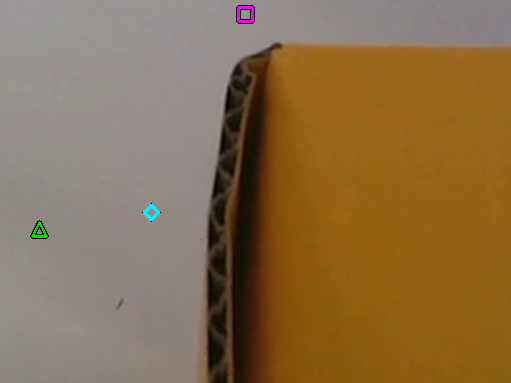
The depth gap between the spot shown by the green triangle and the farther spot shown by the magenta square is 4.8 centimeters.
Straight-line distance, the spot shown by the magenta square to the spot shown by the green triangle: 10.9 centimeters.
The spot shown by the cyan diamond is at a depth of 23.8 centimeters.
